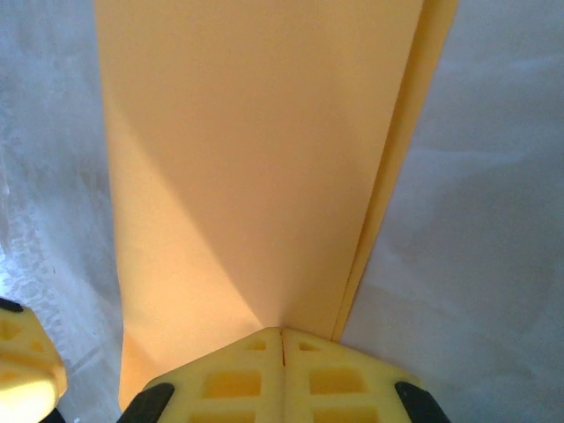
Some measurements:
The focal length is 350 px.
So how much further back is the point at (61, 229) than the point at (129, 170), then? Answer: 7.5 cm
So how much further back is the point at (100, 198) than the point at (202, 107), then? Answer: 6.1 cm
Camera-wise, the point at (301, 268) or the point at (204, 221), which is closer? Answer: The point at (301, 268)
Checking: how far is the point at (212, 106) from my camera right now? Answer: 8.6 cm
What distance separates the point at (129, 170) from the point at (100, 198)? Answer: 3.6 cm
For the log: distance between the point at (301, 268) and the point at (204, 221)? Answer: 3.5 cm
